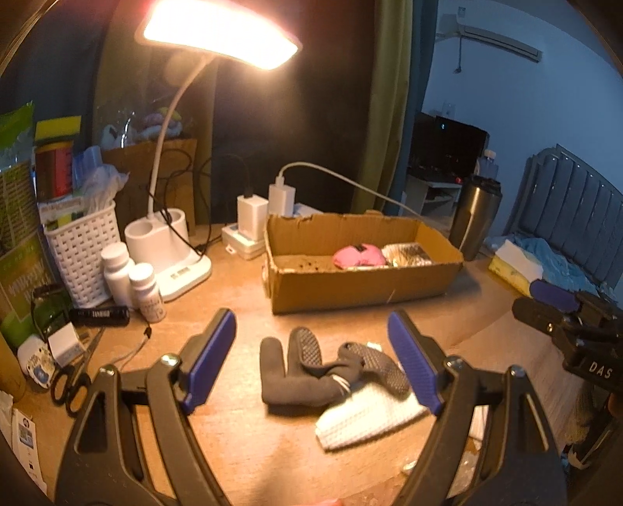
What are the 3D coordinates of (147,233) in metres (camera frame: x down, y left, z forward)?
(-0.023, 0.211, 0.257)

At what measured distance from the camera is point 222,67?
512 millimetres

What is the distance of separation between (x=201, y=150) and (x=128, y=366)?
39.0 cm

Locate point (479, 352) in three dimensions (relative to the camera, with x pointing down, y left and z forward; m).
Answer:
(0.129, -0.218, 0.228)

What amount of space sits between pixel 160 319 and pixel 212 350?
0.624 feet

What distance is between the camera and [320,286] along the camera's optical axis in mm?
244

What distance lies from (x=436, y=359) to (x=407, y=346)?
17 mm

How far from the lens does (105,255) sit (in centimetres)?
18.3

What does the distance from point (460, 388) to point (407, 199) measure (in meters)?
1.271

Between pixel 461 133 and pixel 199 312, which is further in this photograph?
pixel 461 133

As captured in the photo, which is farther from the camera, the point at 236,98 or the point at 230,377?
the point at 236,98

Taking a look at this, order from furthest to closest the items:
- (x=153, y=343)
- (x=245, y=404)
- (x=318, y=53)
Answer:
(x=318, y=53)
(x=153, y=343)
(x=245, y=404)

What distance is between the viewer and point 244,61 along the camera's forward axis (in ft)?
0.491

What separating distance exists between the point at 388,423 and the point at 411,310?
0.167 m

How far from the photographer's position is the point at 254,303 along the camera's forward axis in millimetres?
275

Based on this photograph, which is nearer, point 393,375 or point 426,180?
point 393,375

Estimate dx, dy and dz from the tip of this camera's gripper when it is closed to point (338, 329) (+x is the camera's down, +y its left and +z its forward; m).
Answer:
(0.052, -0.032, 0.126)

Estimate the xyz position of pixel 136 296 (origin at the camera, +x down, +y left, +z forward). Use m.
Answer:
(0.046, 0.179, 0.196)

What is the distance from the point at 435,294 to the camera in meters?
0.313

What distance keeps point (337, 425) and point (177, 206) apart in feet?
1.212

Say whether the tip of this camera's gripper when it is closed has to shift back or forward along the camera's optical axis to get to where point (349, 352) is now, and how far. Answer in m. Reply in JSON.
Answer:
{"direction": "forward", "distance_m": 0.064}

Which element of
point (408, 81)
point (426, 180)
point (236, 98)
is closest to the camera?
point (236, 98)

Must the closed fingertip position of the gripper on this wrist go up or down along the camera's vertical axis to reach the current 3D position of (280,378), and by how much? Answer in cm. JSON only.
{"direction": "down", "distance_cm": 7.2}

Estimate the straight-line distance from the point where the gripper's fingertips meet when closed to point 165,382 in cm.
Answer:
8.6

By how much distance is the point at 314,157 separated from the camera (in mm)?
877

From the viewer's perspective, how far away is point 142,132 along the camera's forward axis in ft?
0.879

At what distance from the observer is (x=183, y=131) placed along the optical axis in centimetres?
35.2
